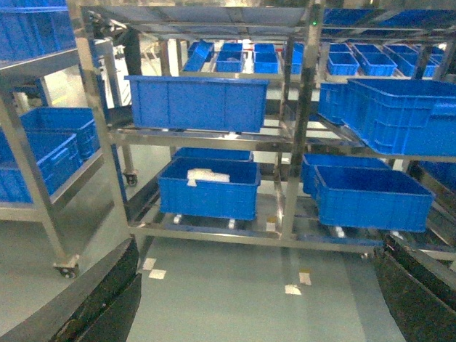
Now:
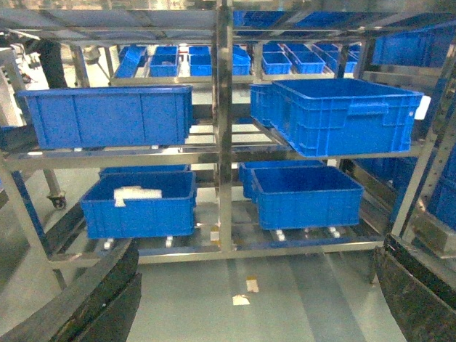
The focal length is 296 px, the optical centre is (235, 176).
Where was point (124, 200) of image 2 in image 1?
[196, 181]
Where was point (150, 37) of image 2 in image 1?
[234, 32]
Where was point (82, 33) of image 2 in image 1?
[175, 27]
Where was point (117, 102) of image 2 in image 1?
[204, 90]
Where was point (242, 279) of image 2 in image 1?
[295, 270]
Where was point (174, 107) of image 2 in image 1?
[254, 98]
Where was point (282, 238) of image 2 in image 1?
[341, 235]
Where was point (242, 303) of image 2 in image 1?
[294, 293]
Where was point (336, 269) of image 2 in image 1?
hidden
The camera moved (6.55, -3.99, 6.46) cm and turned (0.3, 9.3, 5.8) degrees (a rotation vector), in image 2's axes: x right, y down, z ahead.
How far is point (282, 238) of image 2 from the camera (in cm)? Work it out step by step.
Same point in image 1: (341, 235)
Lens distortion: small
Corrected for the turn = (341, 235) rotated by (-0.3, -9.3, -5.8) degrees = (295, 226)
Parallax in x = 295 - 282 = 13 px
Pixels from centre = 295 - 235 = 60 px
Depth = (focal length * move right - pixels from centre * move ahead) / parallax = (296 * 6.55 - 60 * 6.46) / 13 = (1938.8 - 387.6) / 13 = 1551.2 / 13 = 119.3 cm
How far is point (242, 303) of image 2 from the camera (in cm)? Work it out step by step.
Same point in image 1: (294, 293)
Lens distortion: small
Corrected for the turn = (294, 293) rotated by (-0.3, -9.3, -5.8) degrees = (257, 288)
Parallax in x = 257 - 242 = 15 px
Pixels from centre = 257 - 235 = 22 px
Depth = (focal length * move right - pixels from centre * move ahead) / parallax = (296 * 6.55 - 22 * 6.46) / 15 = (1938.8 - 142.12) / 15 = 1796.68 / 15 = 119.8 cm
